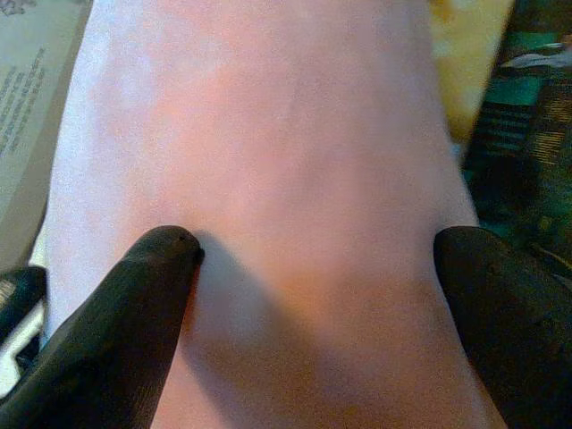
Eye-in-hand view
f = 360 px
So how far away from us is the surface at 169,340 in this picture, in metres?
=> 0.078 m
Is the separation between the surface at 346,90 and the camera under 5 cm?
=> No
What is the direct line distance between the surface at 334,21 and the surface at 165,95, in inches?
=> 2.1 in
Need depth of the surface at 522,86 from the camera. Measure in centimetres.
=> 14.8 cm
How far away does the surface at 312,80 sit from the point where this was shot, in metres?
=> 0.099 m
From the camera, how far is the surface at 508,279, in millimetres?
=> 71 mm
